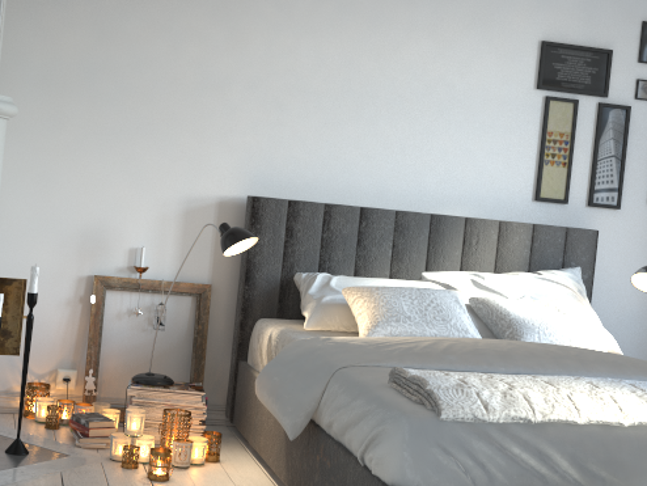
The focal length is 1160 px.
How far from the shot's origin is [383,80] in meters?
5.40

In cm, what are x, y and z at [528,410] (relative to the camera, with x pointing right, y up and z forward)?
(57, -47, 331)

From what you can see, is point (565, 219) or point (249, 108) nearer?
point (249, 108)

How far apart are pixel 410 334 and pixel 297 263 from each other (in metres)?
0.80

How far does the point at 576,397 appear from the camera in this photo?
11.2 feet

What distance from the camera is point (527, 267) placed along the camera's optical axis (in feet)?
18.0

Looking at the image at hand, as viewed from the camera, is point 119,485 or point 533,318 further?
point 533,318

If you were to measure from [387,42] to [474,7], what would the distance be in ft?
1.53

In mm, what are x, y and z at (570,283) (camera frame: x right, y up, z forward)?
(1109, -180, 5352)

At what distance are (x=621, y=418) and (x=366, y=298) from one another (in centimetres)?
148

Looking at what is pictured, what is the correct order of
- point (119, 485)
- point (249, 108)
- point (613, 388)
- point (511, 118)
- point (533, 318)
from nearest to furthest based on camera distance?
point (613, 388)
point (119, 485)
point (533, 318)
point (249, 108)
point (511, 118)

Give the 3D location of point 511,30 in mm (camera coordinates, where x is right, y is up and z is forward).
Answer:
(888, 1008, 5551)

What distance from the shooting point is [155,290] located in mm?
5152

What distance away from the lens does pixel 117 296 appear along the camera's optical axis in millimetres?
5136

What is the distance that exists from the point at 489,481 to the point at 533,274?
86.2 inches

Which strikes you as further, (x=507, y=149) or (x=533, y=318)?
(x=507, y=149)

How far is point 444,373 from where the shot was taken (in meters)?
3.54

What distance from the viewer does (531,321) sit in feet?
15.7

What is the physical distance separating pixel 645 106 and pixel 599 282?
88 centimetres

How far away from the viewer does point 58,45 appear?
16.3 ft

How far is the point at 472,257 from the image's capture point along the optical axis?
5.40 metres

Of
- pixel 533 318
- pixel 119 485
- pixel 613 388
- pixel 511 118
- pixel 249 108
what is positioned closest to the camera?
pixel 613 388

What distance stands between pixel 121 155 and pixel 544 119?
79.8 inches
